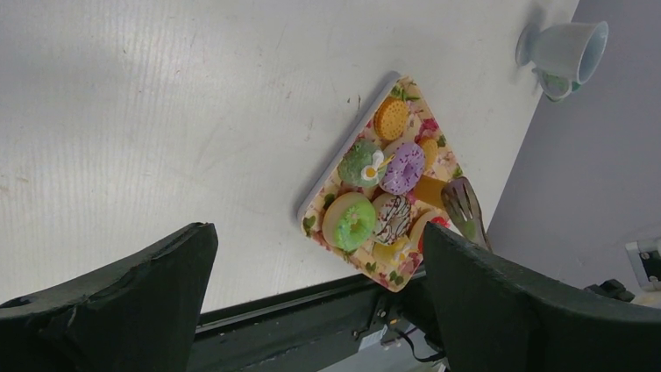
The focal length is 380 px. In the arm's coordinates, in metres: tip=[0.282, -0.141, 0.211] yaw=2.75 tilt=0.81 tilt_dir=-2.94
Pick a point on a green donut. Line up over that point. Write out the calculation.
Green donut: pixel (357, 222)
Where the gripper would land: (146, 121)
Offset right in the picture ≈ 0.199 m
Offset up in the picture ≈ -0.152 m
Picture right, in the arm's axes = (cos(yaw), sin(yaw)) = (cos(2.75), sin(2.75)) = (-0.924, 0.382)
Picture up, in the arm's axes = (-sin(yaw), cos(yaw)) = (-0.382, -0.924)
Move = offset right × picture right + offset up × picture up = 0.199 × (-0.924, 0.382) + (-0.152) × (-0.382, -0.924) = (-0.126, 0.216) m
Goal = tip + move = (0.282, -0.141) + (-0.126, 0.216) = (0.156, 0.075) m
Length of the move = √((-0.126)² + 0.216²) = 0.250 m
Lined up before moving (within 0.02 m)? 0.250 ≥ 0.02, so no
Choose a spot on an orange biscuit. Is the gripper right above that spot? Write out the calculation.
Orange biscuit: pixel (390, 118)
Where the gripper would land: (146, 121)
Offset right in the picture ≈ 0.256 m
Offset up in the picture ≈ -0.041 m
Picture right, in the arm's axes = (cos(yaw), sin(yaw)) = (cos(2.75), sin(2.75)) = (-0.924, 0.382)
Picture up, in the arm's axes = (-sin(yaw), cos(yaw)) = (-0.382, -0.924)
Move = offset right × picture right + offset up × picture up = 0.256 × (-0.924, 0.382) + (-0.041) × (-0.382, -0.924) = (-0.221, 0.136) m
Goal = tip + move = (0.282, -0.141) + (-0.221, 0.136) = (0.061, -0.005) m
Length of the move = √((-0.221)² + 0.136²) = 0.259 m
Lined up (within 0.02 m)? 0.259 ≥ 0.02, so no
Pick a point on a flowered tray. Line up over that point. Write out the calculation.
Flowered tray: pixel (403, 87)
Where the gripper would land: (146, 121)
Offset right in the picture ≈ 0.283 m
Offset up in the picture ≈ -0.011 m (as if seen from straight overhead; perspective puts the point's pixel above the landing spot)
Picture right, in the arm's axes = (cos(yaw), sin(yaw)) = (cos(2.75), sin(2.75)) = (-0.924, 0.382)
Picture up, in the arm's axes = (-sin(yaw), cos(yaw)) = (-0.382, -0.924)
Move = offset right × picture right + offset up × picture up = 0.283 × (-0.924, 0.382) + (-0.011) × (-0.382, -0.924) = (-0.257, 0.118) m
Goal = tip + move = (0.282, -0.141) + (-0.257, 0.118) = (0.025, -0.023) m
Length of the move = √((-0.257)² + 0.118²) = 0.283 m
Lined up before moving (within 0.02 m)? 0.283 ≥ 0.02, so no
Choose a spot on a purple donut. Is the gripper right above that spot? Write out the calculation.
Purple donut: pixel (403, 172)
Where the gripper would land: (146, 121)
Offset right in the picture ≈ 0.266 m
Offset up in the picture ≈ -0.105 m
Picture right, in the arm's axes = (cos(yaw), sin(yaw)) = (cos(2.75), sin(2.75)) = (-0.924, 0.382)
Picture up, in the arm's axes = (-sin(yaw), cos(yaw)) = (-0.382, -0.924)
Move = offset right × picture right + offset up × picture up = 0.266 × (-0.924, 0.382) + (-0.105) × (-0.382, -0.924) = (-0.206, 0.199) m
Goal = tip + move = (0.282, -0.141) + (-0.206, 0.199) = (0.076, 0.058) m
Length of the move = √((-0.206)² + 0.199²) = 0.286 m
Lined up (within 0.02 m)? 0.286 ≥ 0.02, so no
